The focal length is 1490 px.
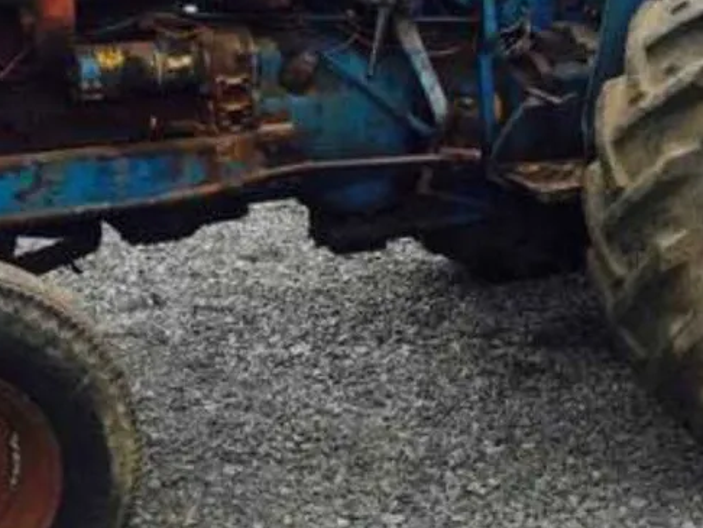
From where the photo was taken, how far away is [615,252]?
2.62 meters

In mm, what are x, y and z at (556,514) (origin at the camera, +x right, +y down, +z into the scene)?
(391, 476, 2873)

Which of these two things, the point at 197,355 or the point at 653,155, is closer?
the point at 653,155

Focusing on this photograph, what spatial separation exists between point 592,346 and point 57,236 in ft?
4.53

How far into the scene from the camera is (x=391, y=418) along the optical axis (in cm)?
328

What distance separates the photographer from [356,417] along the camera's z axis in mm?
3295

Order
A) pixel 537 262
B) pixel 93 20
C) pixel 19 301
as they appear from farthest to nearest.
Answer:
pixel 537 262, pixel 93 20, pixel 19 301

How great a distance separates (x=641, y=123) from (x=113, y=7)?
1022 millimetres

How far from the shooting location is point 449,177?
3200 mm

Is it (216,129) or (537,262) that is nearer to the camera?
(216,129)

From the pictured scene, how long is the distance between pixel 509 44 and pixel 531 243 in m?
0.53

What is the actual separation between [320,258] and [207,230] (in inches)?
17.9

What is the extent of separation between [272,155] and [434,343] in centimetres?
90

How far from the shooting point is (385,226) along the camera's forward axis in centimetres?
318

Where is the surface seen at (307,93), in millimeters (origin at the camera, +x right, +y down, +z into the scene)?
(-89, -343, 2969)

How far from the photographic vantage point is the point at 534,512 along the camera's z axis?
9.45 feet

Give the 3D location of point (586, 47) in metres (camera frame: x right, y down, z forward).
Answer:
(0.52, -0.48, 3.28)

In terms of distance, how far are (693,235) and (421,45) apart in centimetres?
77

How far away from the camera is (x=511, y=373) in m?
3.49

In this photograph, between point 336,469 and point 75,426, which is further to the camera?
point 336,469

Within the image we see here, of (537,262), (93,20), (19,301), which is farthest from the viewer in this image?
(537,262)

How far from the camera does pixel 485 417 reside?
328 centimetres

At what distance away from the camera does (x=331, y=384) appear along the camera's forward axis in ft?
11.3
